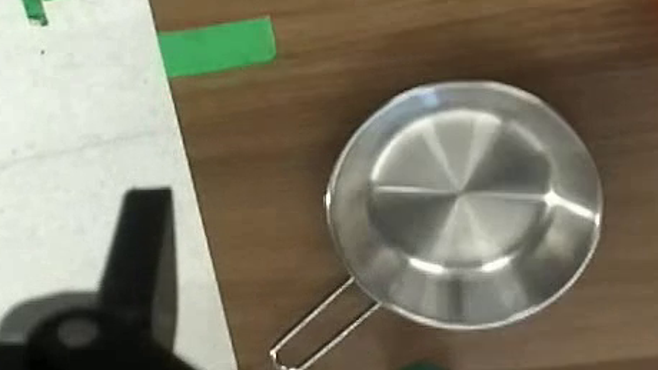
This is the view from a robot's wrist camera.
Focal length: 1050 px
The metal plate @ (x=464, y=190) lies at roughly 22.0 inches from the camera.
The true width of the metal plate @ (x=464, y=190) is 5.5 inches.
